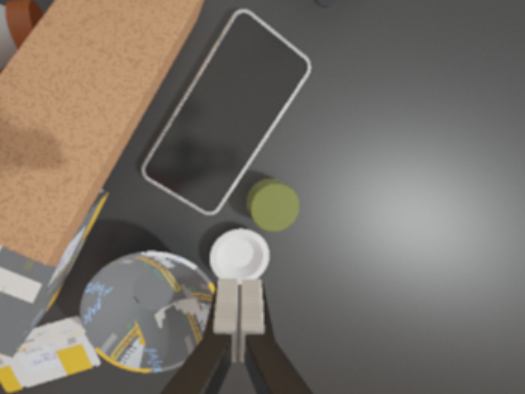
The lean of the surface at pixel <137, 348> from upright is 35 degrees.
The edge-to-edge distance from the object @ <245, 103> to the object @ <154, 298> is 0.04 meters.
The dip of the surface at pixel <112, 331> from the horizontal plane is 54 degrees.
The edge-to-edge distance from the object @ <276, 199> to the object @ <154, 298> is 0.06 meters.
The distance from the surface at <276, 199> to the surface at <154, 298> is 0.14 meters.
